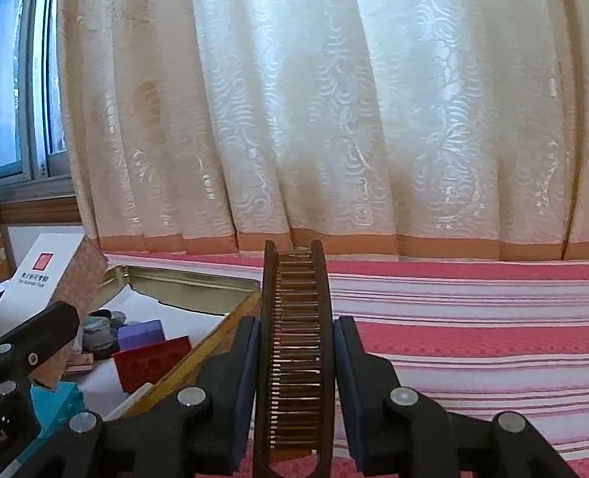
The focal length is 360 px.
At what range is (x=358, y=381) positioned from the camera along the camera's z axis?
86 millimetres

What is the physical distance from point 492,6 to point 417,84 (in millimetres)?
170

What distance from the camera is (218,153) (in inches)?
20.45

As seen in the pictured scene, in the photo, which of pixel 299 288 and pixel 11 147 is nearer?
pixel 299 288

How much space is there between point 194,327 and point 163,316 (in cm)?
4.4

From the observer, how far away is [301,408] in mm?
96

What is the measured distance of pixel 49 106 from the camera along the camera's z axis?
80.1 cm

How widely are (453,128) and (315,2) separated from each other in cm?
25.0

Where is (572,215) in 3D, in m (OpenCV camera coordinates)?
(0.409, -0.033, 0.416)

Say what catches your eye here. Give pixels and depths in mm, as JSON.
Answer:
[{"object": "purple block", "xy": [142, 333], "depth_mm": 264}, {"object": "tin", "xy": [184, 278], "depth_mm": 367}, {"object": "teal block", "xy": [57, 407], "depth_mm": 178}, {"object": "white box", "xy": [39, 278], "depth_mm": 143}, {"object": "striped cloth", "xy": [525, 358], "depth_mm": 254}, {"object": "comb", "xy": [293, 358], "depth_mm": 108}]

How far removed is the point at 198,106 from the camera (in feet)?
1.634

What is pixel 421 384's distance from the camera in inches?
9.90

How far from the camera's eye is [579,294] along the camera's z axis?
33.7 cm

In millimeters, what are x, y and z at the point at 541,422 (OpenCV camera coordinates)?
(171, 128, 183)

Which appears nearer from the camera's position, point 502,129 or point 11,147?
point 502,129

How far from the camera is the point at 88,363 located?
0.868 ft

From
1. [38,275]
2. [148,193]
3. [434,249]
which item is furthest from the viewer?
[148,193]

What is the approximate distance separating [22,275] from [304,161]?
1.366 feet
